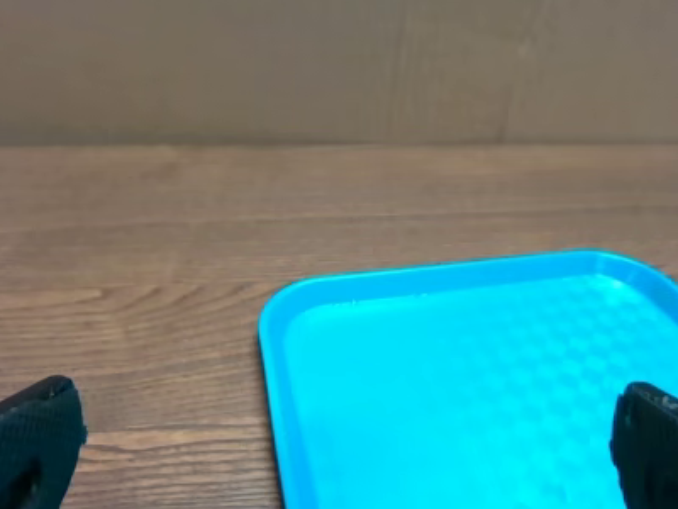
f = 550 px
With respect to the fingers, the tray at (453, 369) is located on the right.
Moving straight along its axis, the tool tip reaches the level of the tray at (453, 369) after 0.187 m.
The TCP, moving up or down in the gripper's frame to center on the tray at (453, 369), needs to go 0.159 m down.
